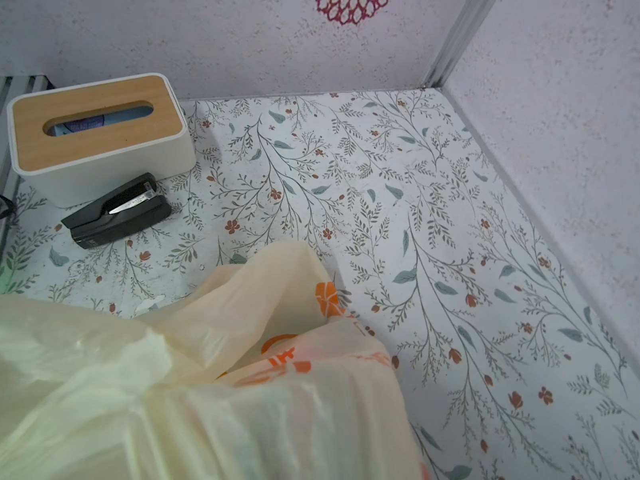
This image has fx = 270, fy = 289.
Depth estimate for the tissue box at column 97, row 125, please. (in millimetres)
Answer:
The camera is 312 mm from the tissue box at column 97, row 125.
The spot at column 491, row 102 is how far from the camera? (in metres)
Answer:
Roughly 0.524 m.
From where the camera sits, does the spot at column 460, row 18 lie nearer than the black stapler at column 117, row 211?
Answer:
no
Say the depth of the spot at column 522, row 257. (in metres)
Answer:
The spot at column 522, row 257 sits about 0.418 m away.
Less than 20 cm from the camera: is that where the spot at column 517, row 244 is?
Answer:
no
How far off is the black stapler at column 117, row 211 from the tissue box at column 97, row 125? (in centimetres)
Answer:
Approximately 11.2 cm.
